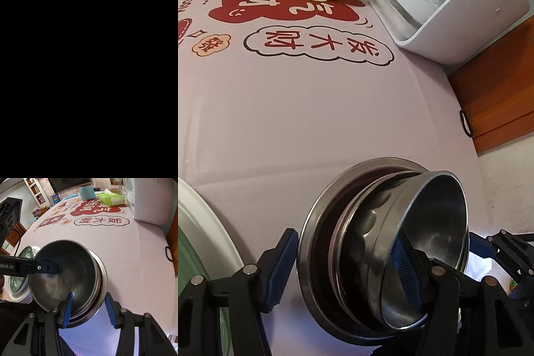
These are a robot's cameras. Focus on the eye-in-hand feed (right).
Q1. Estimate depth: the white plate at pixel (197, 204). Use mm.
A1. 107 mm

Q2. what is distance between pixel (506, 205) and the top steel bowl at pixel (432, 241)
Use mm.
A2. 228 mm

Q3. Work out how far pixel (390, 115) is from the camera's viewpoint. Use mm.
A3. 224 mm

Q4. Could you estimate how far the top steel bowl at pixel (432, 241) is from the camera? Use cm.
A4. 15.2 cm

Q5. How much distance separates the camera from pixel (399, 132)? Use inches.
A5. 8.8 in

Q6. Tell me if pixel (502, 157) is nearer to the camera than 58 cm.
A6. yes

